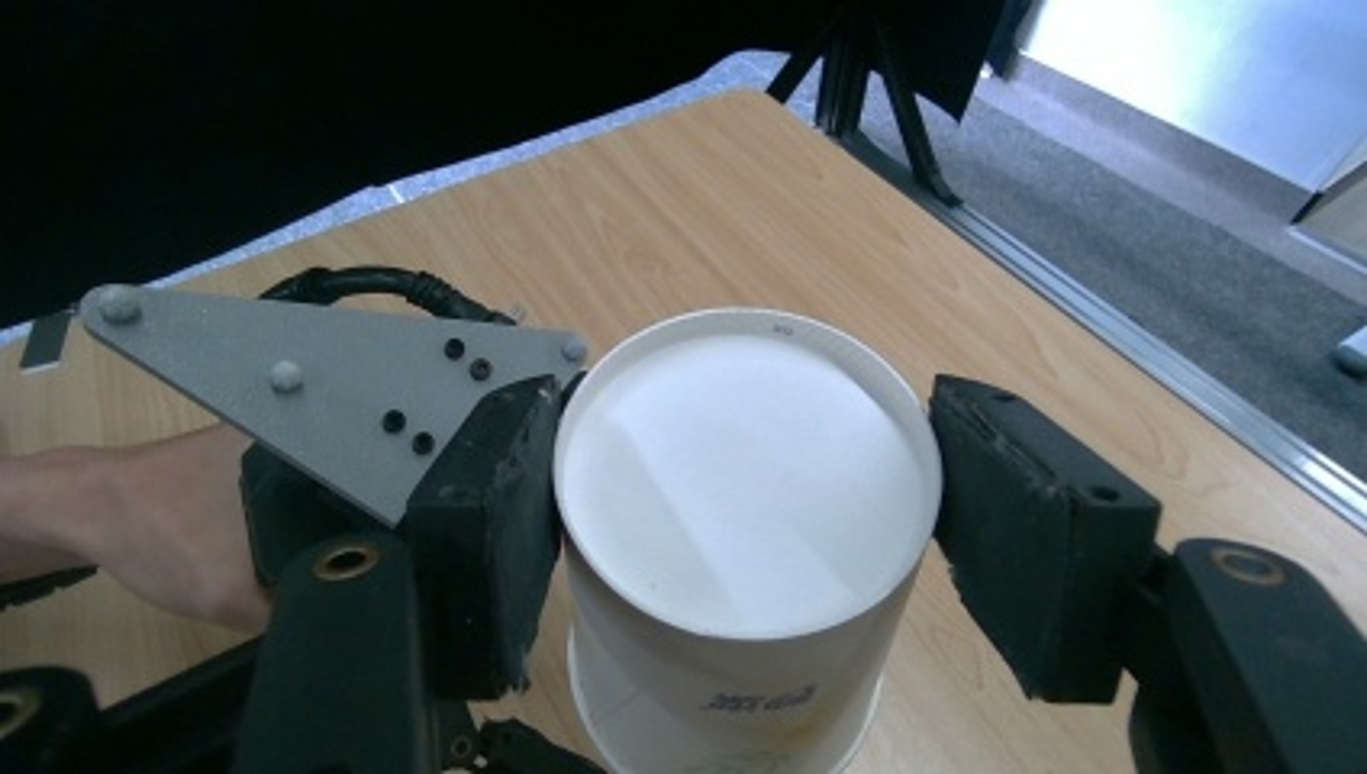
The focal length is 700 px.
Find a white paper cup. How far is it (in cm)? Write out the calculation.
Pixel: (746, 456)
Edge pixels: (572, 541), (926, 541)
Apparent span = 926 - 572 = 354 px
Actual span ≈ 4.2 cm
Distance from the camera = focal length × actual span / apparent span = 700 × 4.2 / 354 = 8.3 cm
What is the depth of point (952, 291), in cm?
45.9
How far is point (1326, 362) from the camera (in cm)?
120.4
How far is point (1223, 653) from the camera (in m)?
0.055
